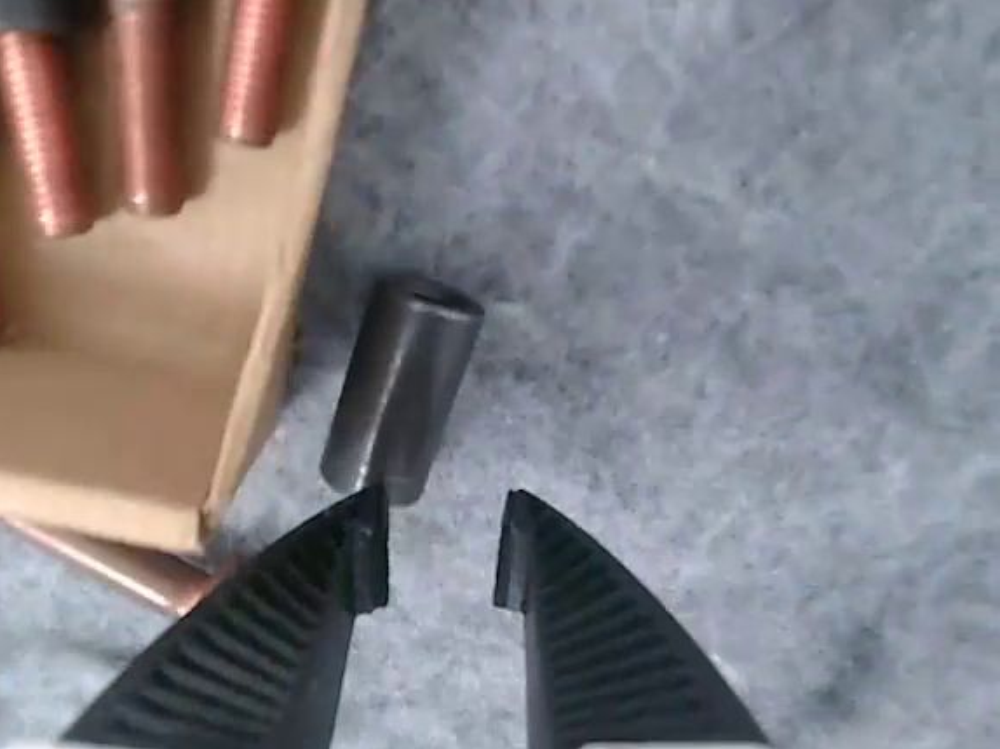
1. How long is the bare dark sleeve in reality? Roughly is fine. Answer in a sentence.
The real-world length of the bare dark sleeve comes to approximately 4 cm.
2. Straight-line distance, the bare dark sleeve at x=403, y=391 to the bolt at x=131, y=568? Roughly is fine. Answer in a sentence.
The direct distance between the bare dark sleeve and the bolt works out to 6 cm.
3. the bare dark sleeve, width
Roughly is fine. Answer in a sentence.
For the bare dark sleeve, the width is 2 cm.
